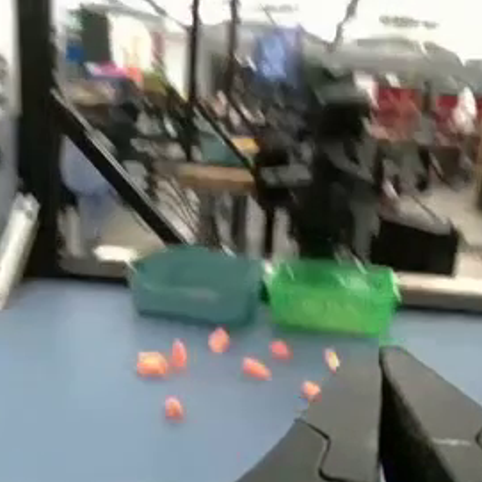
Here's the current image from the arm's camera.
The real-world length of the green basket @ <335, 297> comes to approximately 144 mm.
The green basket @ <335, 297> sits 655 mm from the camera.
